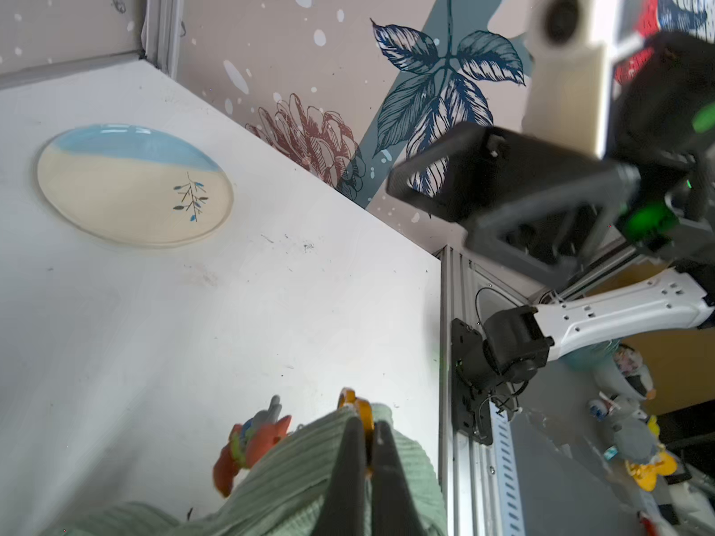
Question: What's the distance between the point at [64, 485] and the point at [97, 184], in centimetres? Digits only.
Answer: 30.3

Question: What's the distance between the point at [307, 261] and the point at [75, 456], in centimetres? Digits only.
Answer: 31.5

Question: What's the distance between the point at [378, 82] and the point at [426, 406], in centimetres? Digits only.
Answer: 54.1

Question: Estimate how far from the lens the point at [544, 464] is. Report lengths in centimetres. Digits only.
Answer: 48.1

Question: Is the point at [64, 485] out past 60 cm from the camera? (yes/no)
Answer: no

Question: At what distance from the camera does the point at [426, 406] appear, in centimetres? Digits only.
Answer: 43.9

